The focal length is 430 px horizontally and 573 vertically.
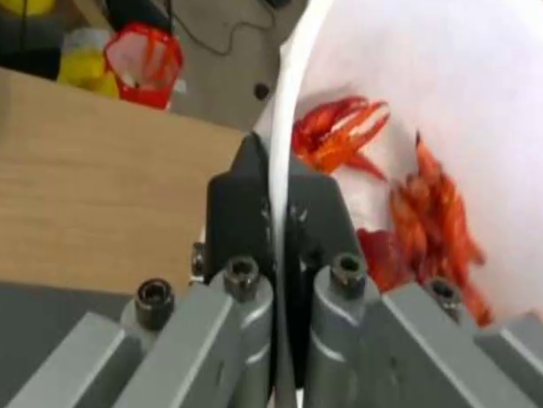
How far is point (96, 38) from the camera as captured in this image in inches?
63.58

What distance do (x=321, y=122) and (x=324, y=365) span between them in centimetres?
11.9

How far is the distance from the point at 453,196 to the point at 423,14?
7.4cm

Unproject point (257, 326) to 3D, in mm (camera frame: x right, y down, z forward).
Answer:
(-3, 19, 93)

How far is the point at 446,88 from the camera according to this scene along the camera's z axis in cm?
22.4

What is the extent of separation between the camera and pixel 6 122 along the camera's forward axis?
0.526m

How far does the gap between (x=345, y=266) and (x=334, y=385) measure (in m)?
0.020

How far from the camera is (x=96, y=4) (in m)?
1.765

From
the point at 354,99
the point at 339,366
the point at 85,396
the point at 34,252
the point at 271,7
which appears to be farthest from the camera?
the point at 271,7

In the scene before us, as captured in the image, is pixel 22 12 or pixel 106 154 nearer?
pixel 106 154

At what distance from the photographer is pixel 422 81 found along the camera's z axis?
8.69 inches

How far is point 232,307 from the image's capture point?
8.6 centimetres

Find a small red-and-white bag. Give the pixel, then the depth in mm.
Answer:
[143, 65], 1616 mm

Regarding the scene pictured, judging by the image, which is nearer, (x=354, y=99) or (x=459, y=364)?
(x=459, y=364)

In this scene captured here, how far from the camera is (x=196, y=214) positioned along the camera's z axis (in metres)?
0.629

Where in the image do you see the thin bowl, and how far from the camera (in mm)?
[511, 112], 226 mm

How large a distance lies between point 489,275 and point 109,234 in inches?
17.13

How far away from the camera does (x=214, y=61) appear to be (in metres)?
2.328

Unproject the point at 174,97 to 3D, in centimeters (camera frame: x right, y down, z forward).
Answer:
(-46.2, -38.1, 200.4)
